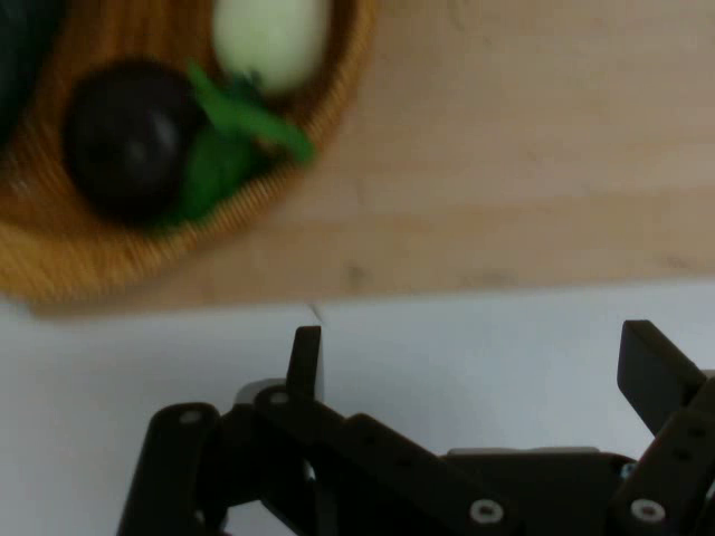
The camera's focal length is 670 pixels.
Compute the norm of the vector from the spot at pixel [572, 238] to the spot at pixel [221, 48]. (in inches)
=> About 8.2in.
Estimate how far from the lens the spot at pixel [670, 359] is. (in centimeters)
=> That's 15.5cm.
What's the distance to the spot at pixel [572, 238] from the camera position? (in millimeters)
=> I'd estimate 363mm.
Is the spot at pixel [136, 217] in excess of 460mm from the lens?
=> no
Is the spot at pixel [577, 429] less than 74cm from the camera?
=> yes
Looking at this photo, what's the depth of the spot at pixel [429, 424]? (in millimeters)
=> It's 348mm away.
